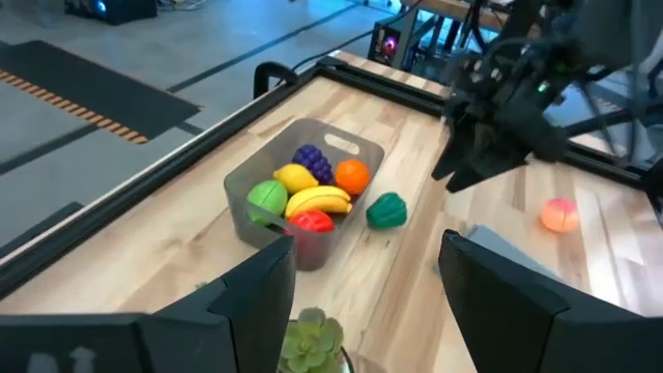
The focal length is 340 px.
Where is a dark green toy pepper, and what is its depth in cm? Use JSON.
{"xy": [387, 210], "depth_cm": 44.3}
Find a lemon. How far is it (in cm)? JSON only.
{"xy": [293, 175], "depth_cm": 45.9}
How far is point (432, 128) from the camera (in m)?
0.704
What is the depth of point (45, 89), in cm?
206.3
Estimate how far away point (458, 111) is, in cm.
40.4
